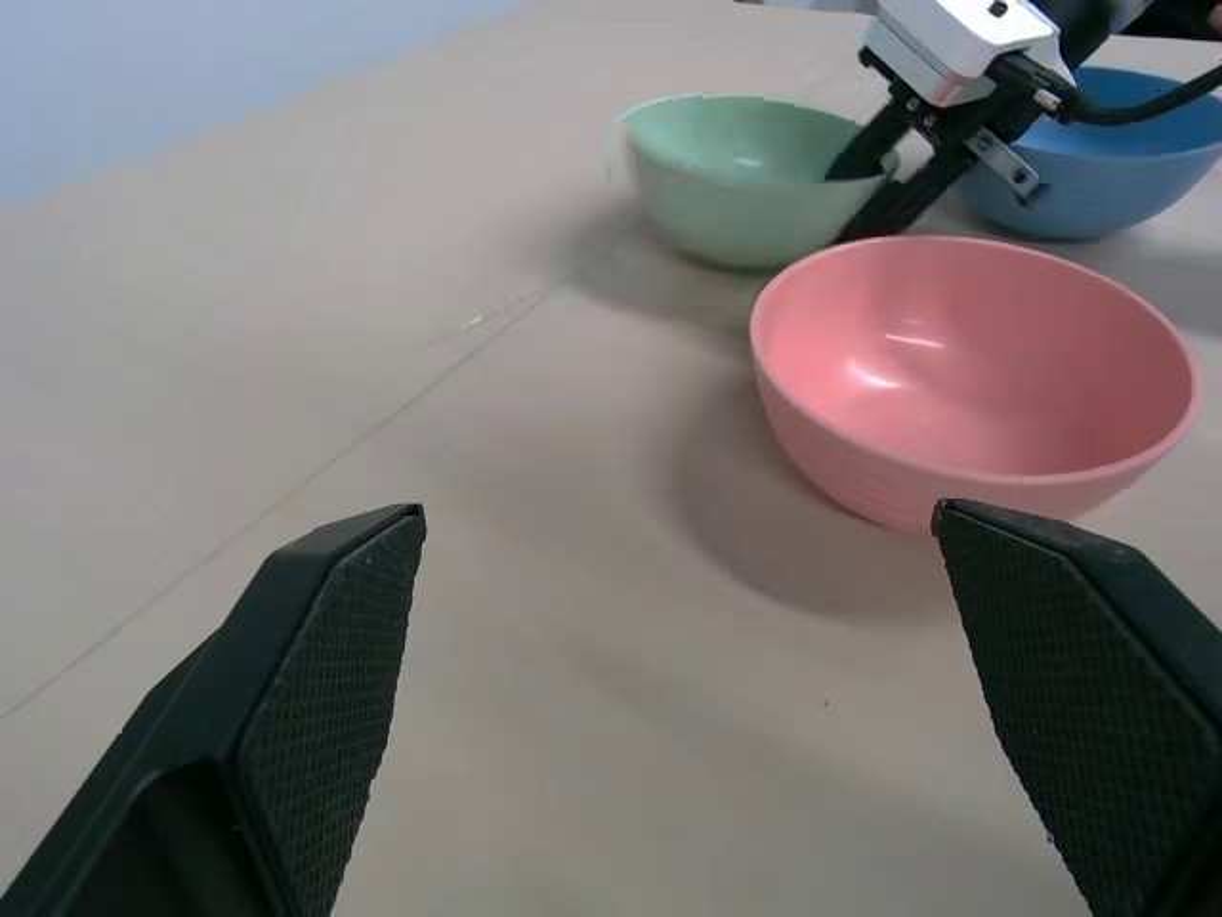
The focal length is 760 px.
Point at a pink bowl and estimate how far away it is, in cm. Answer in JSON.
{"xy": [930, 367], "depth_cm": 29.6}
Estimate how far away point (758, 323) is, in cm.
25.4
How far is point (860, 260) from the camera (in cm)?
28.7
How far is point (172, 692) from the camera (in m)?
0.061
